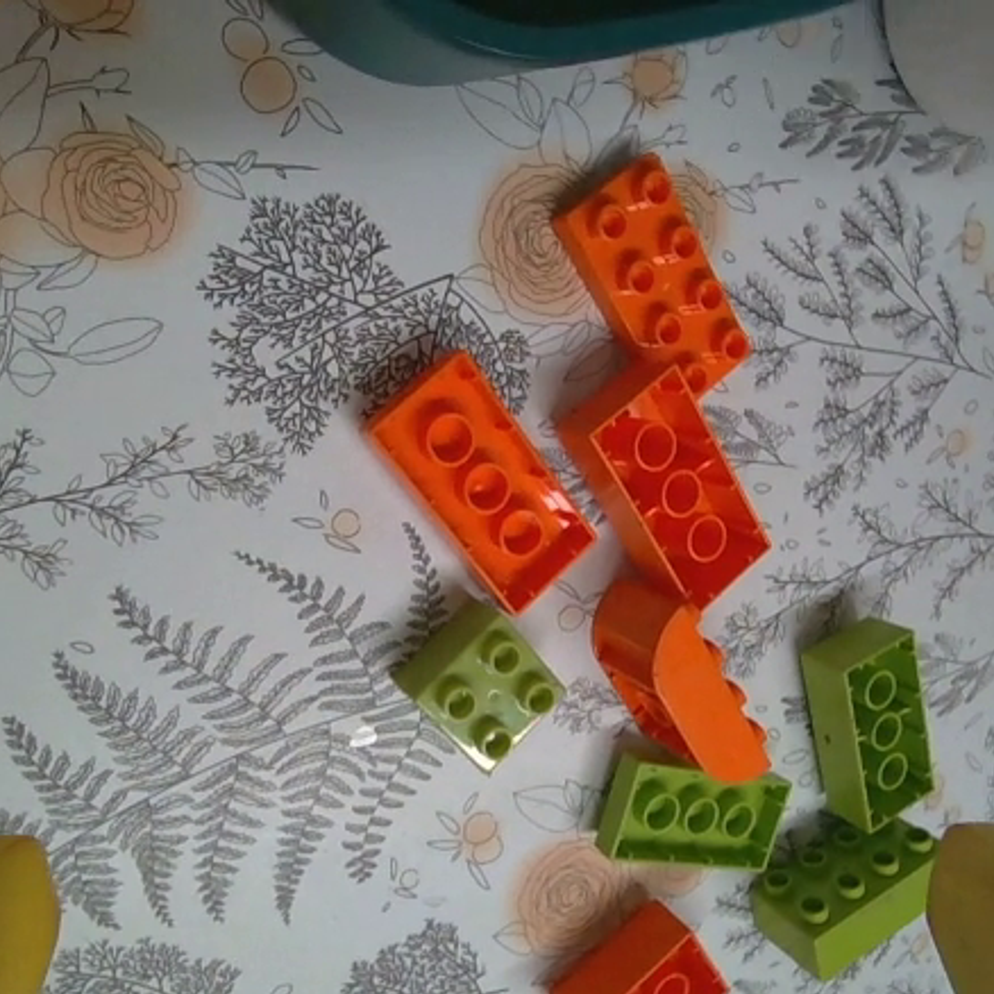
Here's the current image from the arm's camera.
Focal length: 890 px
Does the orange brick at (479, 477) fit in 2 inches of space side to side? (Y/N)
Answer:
Y
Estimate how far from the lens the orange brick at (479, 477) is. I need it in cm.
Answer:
22.8
